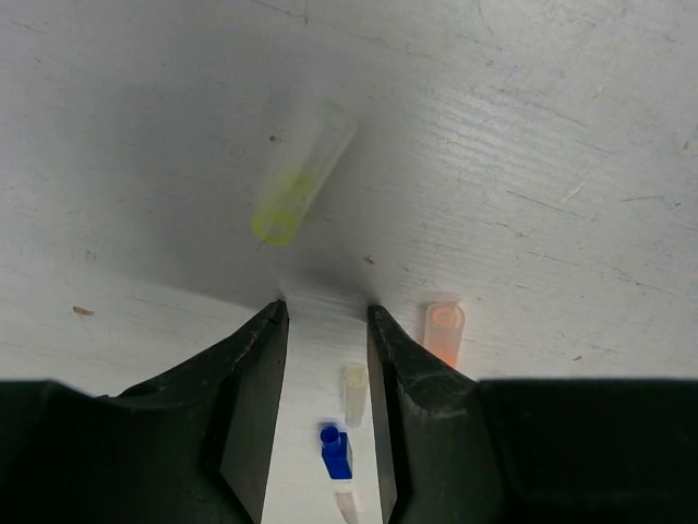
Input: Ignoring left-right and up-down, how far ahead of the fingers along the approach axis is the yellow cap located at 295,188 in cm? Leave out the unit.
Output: 1.0
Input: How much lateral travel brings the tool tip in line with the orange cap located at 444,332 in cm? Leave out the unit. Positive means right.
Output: 4.2
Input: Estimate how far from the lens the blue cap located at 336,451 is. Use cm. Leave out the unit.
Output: 19.9
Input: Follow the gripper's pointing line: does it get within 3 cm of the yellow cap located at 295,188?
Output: No.
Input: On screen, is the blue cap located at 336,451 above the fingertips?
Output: No.
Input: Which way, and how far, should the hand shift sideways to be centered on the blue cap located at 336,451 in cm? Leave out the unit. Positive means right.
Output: 0.3
